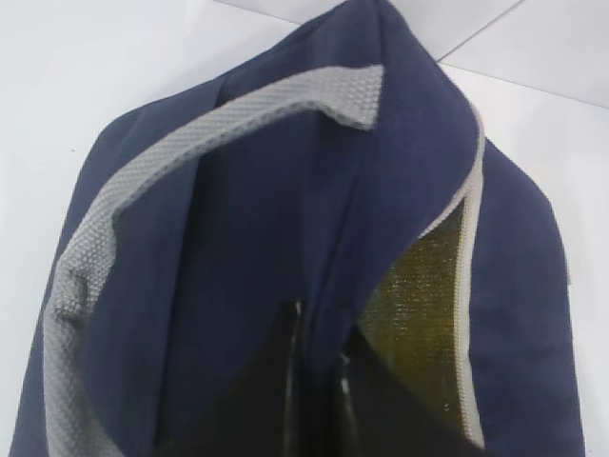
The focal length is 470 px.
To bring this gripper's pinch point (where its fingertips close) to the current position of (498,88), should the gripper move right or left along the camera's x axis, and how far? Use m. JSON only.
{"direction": "right", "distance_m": 0.224}

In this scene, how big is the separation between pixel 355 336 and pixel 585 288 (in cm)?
53.9

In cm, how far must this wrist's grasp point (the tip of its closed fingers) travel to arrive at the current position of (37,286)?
23.6

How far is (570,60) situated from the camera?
0.520 metres

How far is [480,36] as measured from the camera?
47.4 cm

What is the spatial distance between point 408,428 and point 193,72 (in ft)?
1.155

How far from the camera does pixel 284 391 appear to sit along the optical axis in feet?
0.253

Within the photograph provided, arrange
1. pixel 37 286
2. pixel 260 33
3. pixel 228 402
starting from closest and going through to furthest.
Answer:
pixel 228 402 → pixel 37 286 → pixel 260 33

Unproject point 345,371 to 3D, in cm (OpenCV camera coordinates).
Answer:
(0.7, 2.8, 8.4)

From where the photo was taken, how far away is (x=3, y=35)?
1.032 feet

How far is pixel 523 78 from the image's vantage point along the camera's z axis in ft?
1.824

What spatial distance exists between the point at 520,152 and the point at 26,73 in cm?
48.9

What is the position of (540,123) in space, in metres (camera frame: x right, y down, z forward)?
(0.285, -0.108, 0.570)

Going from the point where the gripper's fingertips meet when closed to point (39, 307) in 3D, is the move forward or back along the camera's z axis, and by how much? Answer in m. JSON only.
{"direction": "forward", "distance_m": 0.166}

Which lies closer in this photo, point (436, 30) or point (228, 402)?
point (228, 402)

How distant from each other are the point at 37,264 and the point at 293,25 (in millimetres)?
290

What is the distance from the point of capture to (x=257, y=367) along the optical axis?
8.6cm

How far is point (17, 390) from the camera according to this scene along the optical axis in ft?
0.891

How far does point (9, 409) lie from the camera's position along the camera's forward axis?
0.268 m

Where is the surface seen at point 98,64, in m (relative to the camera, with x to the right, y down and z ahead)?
(-0.148, -0.107, 0.340)

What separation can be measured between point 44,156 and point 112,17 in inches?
4.75

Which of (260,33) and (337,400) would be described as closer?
(337,400)

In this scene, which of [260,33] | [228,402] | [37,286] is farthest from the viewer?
[260,33]

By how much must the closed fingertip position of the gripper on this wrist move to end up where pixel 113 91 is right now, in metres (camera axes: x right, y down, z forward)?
(-0.140, -0.119, 0.219)

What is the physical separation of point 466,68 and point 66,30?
15.86 inches

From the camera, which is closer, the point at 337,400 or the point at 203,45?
the point at 337,400

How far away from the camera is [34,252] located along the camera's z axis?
292mm
